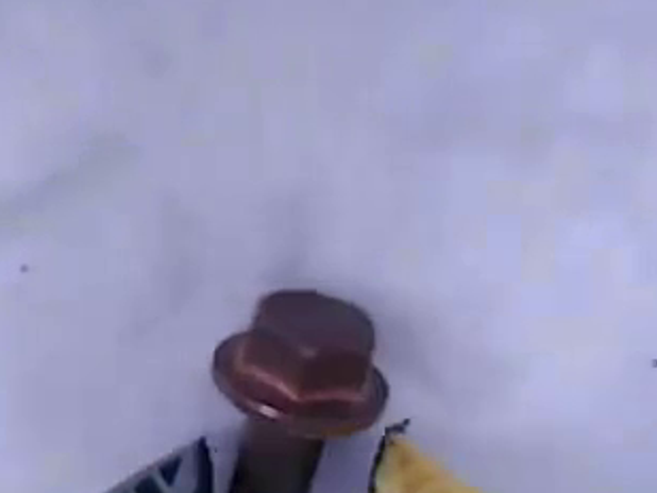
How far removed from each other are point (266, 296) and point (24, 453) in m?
0.039

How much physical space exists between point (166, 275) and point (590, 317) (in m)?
0.056

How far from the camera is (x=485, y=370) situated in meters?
0.129

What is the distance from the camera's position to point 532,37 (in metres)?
0.117

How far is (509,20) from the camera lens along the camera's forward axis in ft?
0.381

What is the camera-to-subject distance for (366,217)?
0.121 m

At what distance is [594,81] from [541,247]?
0.021m

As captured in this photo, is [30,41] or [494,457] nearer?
[30,41]

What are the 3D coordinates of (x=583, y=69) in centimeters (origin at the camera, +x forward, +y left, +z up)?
(11.9, -3.0, 2.1)

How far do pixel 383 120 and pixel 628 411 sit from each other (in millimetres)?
53

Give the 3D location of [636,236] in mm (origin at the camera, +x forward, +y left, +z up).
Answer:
(125, -39, 1)

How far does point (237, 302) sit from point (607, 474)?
58mm

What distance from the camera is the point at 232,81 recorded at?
115 mm

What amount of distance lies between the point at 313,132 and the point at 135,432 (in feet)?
0.151

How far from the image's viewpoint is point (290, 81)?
116 millimetres

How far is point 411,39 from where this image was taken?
0.380 feet

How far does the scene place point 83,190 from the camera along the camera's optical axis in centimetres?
11.6

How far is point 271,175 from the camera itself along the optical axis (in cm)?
11.8

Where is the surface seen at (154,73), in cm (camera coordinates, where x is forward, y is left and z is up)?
(11.4, 2.0, 2.0)
